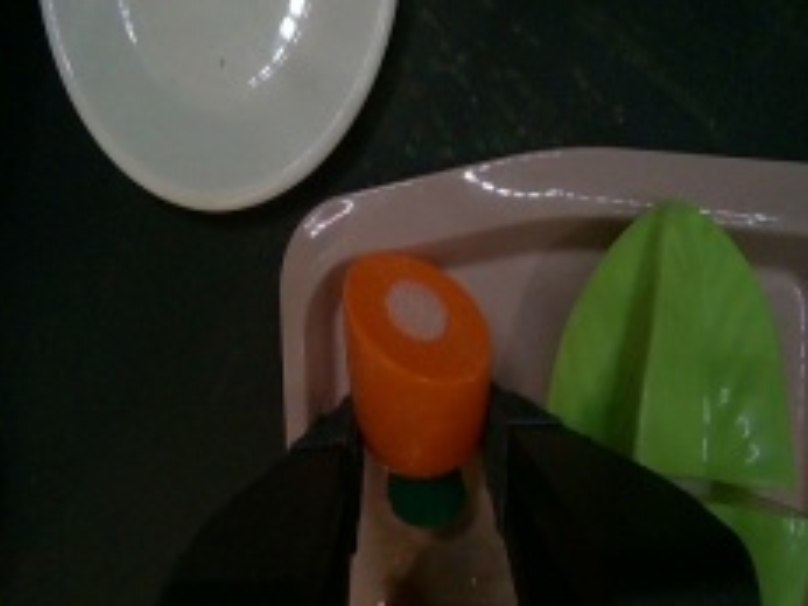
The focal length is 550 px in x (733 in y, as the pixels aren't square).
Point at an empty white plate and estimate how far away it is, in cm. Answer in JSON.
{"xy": [222, 50], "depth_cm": 14.8}
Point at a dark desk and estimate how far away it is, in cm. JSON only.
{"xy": [54, 401], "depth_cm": 16.9}
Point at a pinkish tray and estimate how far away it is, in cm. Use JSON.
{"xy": [334, 274], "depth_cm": 14.5}
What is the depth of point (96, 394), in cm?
16.7
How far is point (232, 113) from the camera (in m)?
0.148
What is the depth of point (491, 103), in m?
0.143
